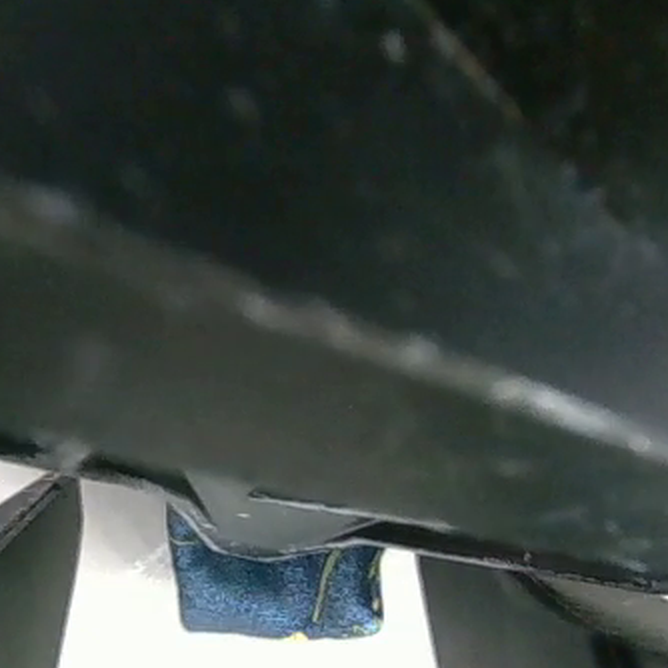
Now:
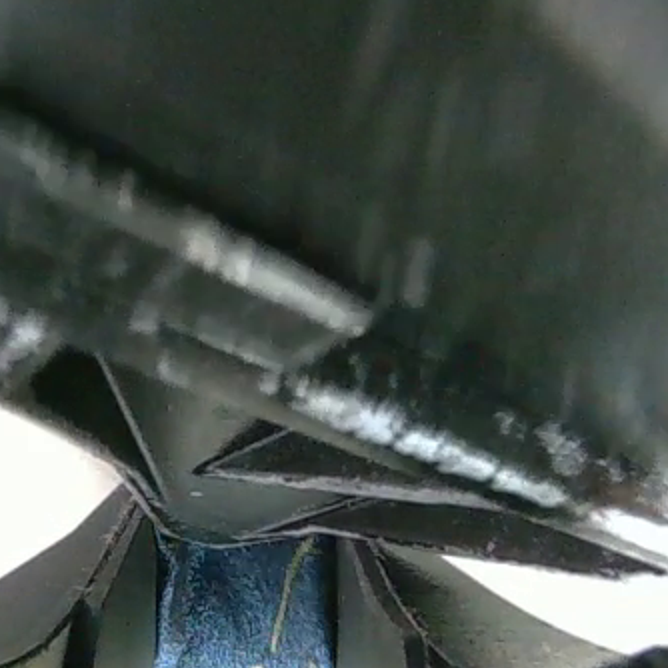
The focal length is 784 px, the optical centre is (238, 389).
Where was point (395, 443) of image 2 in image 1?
moved
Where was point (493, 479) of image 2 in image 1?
moved
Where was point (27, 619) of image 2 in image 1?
on the gripper
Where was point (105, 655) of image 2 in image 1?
on the gripper
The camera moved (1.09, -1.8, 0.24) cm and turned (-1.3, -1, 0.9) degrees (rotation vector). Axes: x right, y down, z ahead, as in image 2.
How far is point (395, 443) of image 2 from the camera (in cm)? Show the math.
Same point in image 1: it moved, so can't triangulate
Depth by eye ≈ 5.4 cm
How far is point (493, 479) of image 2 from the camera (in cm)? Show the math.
Same point in image 1: it moved, so can't triangulate
Depth by eye ≈ 5.8 cm
